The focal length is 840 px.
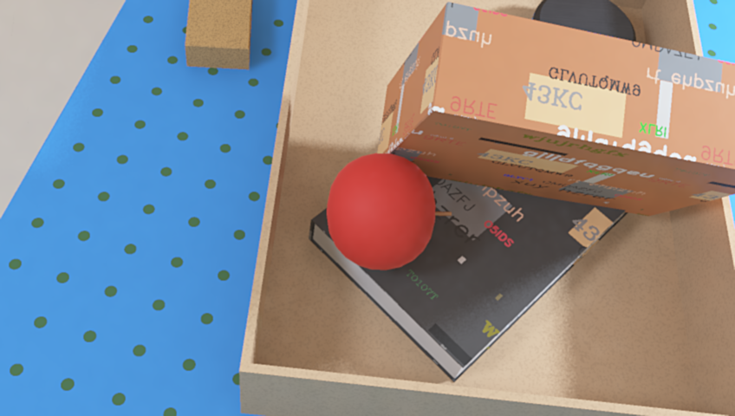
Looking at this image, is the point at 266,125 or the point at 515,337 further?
the point at 266,125

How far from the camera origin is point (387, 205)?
1.596ft

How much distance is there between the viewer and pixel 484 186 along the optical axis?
1.924 ft

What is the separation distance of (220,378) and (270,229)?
0.102 meters

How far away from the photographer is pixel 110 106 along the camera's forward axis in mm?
620

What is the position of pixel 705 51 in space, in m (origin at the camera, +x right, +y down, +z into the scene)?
(0.294, -0.136, 0.724)

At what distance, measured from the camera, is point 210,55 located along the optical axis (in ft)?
2.090

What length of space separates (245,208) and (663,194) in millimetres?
280

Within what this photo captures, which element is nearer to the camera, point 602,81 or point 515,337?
point 602,81

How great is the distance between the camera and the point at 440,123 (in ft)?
1.448

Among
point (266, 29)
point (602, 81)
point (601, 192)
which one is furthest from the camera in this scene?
point (266, 29)

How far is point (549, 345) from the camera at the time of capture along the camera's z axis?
1.837 ft

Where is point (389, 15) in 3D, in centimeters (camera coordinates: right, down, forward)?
(1.8, -16.1, 69.7)

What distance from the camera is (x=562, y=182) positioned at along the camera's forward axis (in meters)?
0.535

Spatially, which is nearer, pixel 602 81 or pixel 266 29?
pixel 602 81

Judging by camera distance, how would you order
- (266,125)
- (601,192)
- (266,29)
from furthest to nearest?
(266,29) > (266,125) > (601,192)

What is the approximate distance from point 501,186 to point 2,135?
1326 mm

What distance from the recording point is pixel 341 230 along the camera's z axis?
49.9 cm

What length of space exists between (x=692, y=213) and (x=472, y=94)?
24.9 centimetres

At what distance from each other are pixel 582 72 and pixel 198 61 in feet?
1.050

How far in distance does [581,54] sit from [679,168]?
8.7 cm

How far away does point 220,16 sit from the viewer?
64.4 centimetres

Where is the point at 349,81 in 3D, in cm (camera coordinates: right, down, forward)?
(-1.4, -9.9, 65.5)
